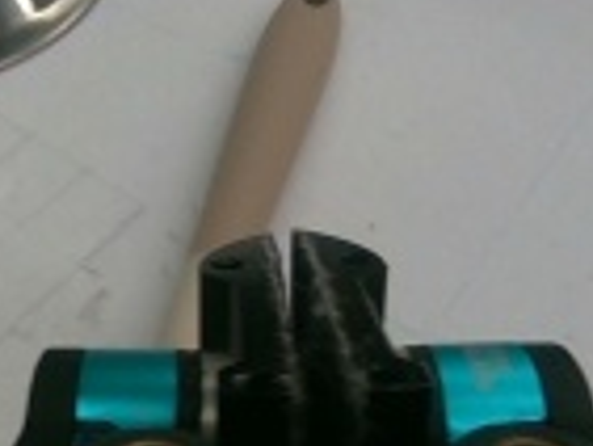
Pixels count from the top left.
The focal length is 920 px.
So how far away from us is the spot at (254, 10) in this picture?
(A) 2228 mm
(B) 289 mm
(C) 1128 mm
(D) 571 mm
B
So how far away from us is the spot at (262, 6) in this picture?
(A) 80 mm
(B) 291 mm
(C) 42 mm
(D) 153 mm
B
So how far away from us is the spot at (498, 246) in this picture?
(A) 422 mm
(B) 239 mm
B
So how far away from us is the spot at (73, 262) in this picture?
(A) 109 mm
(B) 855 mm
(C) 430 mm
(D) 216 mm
D
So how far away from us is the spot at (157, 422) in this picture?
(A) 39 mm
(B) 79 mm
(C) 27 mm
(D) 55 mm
B
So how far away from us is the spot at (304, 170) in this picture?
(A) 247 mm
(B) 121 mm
A
